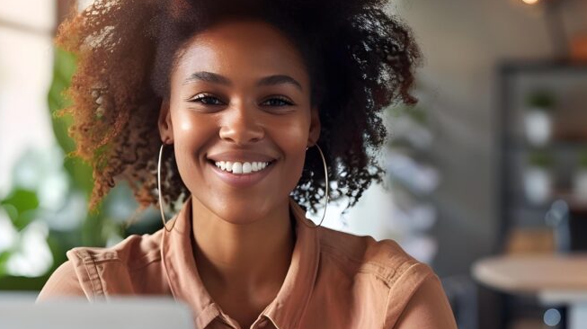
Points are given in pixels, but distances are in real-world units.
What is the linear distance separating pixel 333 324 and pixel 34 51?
2.48 metres

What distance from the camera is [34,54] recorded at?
11.1ft

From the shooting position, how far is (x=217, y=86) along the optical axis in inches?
44.7

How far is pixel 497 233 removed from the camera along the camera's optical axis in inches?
255

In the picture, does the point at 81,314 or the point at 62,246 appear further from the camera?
the point at 62,246

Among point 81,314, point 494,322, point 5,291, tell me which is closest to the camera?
point 81,314

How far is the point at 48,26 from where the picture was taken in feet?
11.2

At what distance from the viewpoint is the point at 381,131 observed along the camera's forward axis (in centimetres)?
129

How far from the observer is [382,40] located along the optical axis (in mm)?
1254

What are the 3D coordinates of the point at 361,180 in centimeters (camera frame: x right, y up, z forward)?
(9, -2, 132)

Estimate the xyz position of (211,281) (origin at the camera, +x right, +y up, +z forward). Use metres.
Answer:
(-0.10, -0.14, 1.20)

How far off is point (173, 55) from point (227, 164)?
15 centimetres

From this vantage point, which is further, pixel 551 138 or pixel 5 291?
pixel 551 138

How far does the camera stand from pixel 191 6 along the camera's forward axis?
45.4 inches

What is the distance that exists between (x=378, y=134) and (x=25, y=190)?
166 centimetres

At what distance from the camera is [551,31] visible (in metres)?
6.42

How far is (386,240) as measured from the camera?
1260 mm

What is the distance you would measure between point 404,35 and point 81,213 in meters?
1.73

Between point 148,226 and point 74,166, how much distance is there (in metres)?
0.30

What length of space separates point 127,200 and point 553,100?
4113 millimetres

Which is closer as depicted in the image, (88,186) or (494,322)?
(88,186)

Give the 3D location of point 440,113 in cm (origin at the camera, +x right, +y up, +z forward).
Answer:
(98, 34, 657)

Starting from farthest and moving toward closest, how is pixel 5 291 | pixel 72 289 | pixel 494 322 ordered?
pixel 494 322
pixel 5 291
pixel 72 289
